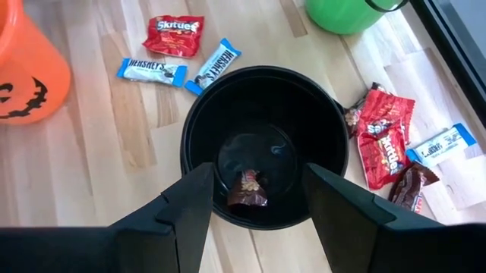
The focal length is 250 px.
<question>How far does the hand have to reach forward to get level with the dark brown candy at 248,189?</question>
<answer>about 11.9 centimetres</answer>
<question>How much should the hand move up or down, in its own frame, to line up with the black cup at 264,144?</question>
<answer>7.3 centimetres down</answer>
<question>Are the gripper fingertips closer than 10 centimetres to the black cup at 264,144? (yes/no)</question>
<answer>no</answer>
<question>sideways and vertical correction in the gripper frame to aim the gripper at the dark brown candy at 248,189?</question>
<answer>0.4 centimetres to the left and 8.3 centimetres down</answer>
